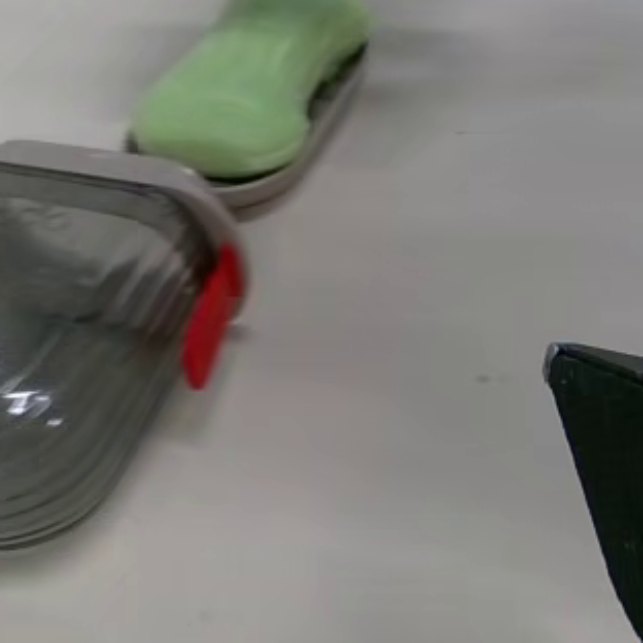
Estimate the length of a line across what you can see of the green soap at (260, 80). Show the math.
Actual size ≈ 4.0 cm
Opposite edges: (198, 43), (308, 109)
Apparent size = √((308 - 198)² + (109 - 43)²) = 128 px
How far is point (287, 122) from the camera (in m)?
0.225
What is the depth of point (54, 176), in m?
0.189
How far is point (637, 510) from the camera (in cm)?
8.1
